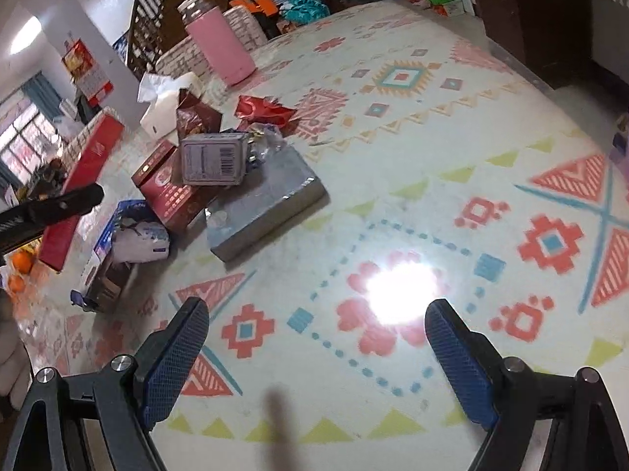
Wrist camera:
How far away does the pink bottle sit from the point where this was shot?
39.7 centimetres, roughly.
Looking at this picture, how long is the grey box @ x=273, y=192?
8.6 centimetres or so.
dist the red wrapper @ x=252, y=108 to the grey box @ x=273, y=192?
They're about 15.8 centimetres apart.
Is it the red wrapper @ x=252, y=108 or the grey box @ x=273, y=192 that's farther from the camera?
The red wrapper is further away.
